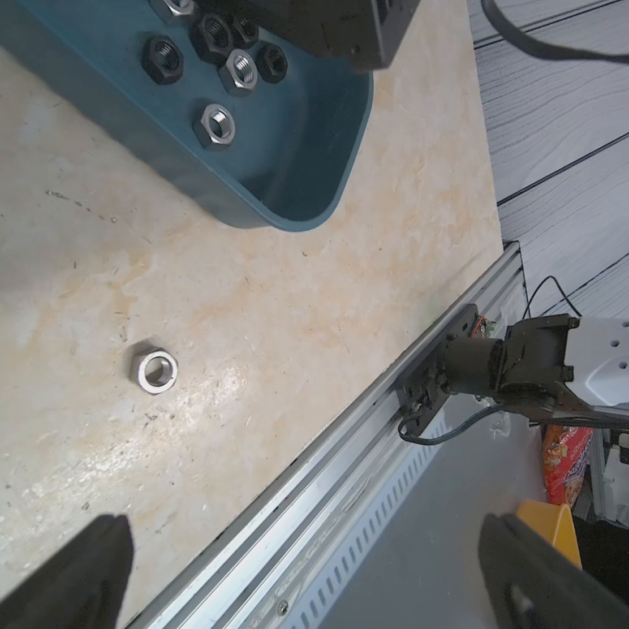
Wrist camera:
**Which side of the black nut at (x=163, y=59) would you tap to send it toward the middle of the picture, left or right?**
left

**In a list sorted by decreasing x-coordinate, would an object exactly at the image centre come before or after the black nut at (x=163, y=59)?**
before

